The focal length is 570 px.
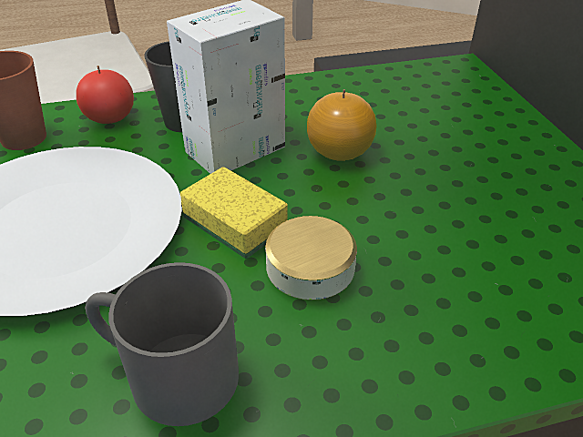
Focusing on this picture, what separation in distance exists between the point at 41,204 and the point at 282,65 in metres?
0.303

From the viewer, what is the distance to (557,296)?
52.6 cm

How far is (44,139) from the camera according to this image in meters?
0.717

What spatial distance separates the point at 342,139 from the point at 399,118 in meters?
0.155

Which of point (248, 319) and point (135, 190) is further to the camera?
point (135, 190)

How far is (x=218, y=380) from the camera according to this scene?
1.358 feet

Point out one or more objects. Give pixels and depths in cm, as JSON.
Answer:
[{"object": "mug", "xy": [171, 325], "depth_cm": 47.6}, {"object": "can", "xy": [311, 258], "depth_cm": 51.4}, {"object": "plate", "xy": [47, 231], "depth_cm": 58.4}, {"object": "box", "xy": [230, 83], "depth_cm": 60.0}]

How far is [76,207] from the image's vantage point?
0.614 m

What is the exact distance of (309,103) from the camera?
789 mm

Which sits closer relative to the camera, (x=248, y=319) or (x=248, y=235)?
(x=248, y=319)

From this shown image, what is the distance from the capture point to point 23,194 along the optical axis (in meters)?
0.629

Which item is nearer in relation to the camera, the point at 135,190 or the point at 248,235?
the point at 248,235

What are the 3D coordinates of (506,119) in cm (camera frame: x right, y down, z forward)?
(28.8, -13.2, 76.0)

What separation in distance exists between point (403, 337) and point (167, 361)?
21.3cm

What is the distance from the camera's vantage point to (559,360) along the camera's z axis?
0.473 m

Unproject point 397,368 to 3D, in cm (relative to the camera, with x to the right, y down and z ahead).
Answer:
(8.7, 12.3, 46.7)

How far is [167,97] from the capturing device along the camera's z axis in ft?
2.281

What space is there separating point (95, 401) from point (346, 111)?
38.9 cm
